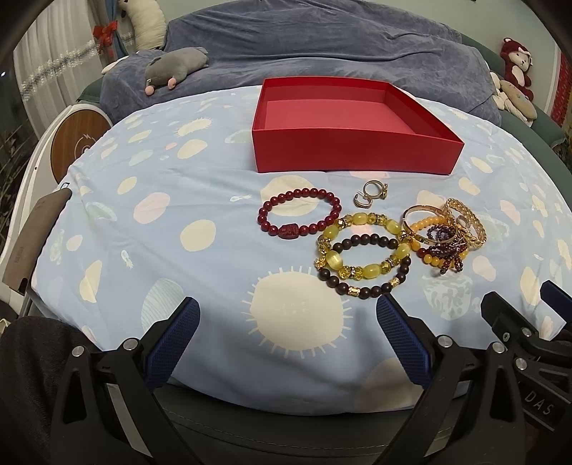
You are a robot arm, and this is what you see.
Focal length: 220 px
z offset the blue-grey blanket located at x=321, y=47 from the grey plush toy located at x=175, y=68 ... 15.6 centimeters
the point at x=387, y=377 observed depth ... 10.1 centimeters
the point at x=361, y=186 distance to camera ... 20.3 centimeters
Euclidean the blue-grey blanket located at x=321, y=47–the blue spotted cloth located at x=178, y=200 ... 127.3 centimeters
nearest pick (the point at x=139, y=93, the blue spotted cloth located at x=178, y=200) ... The blue spotted cloth located at x=178, y=200
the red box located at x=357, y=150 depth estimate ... 19.5 centimeters
